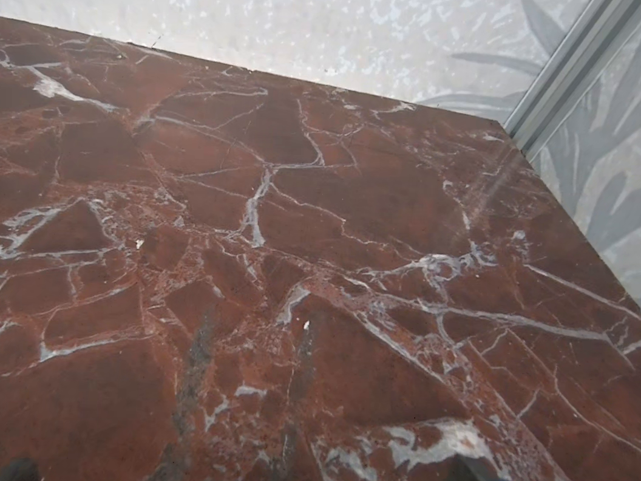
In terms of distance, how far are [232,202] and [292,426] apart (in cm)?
13.8

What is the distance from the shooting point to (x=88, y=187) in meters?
0.231

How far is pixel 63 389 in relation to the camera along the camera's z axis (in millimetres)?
155

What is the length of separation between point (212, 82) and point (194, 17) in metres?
0.083

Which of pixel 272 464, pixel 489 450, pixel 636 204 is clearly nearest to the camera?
pixel 272 464

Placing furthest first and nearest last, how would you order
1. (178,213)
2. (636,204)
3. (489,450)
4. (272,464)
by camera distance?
(636,204)
(178,213)
(489,450)
(272,464)

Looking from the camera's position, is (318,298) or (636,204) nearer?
(318,298)

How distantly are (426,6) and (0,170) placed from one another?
39.8 centimetres

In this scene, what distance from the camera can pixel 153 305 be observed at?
197 mm

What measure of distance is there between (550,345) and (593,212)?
22.4 cm

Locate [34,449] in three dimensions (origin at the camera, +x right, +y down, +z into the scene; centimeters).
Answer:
(-10.8, 7.5, 13.8)

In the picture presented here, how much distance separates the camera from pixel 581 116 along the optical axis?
478 mm

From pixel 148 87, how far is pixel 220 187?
128 millimetres

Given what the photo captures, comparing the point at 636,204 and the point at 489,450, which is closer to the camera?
the point at 489,450

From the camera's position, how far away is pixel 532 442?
227mm

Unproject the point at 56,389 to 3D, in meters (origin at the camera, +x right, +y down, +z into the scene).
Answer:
(-0.110, 0.059, 0.154)

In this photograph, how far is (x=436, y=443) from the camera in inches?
8.13

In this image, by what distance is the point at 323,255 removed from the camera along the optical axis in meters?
0.263

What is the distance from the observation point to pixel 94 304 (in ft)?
0.605

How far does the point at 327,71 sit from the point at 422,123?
0.112 metres

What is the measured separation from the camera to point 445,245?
311mm

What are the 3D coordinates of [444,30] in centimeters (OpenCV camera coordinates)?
(11.8, -19.7, 44.5)

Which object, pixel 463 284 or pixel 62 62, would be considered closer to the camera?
pixel 463 284
